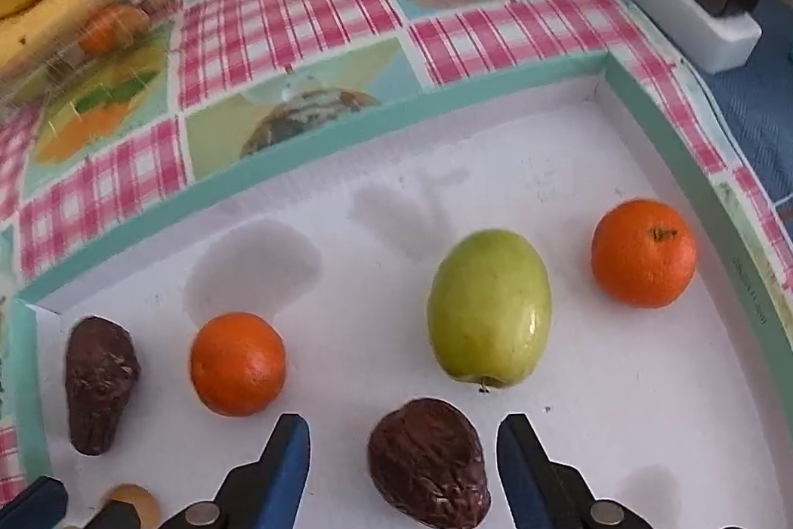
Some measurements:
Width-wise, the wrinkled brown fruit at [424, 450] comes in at 3.3 centimeters.
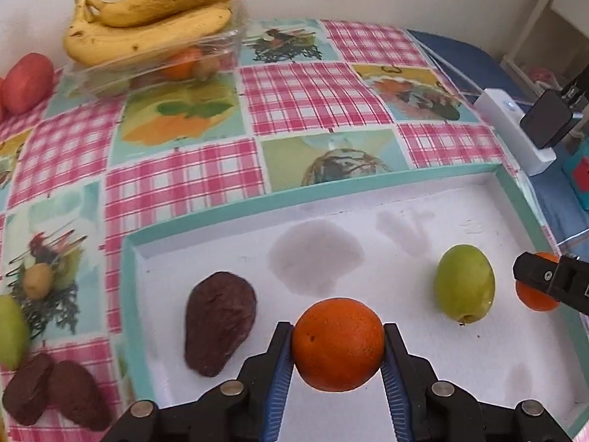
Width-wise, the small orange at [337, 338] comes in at 3.2 centimeters.
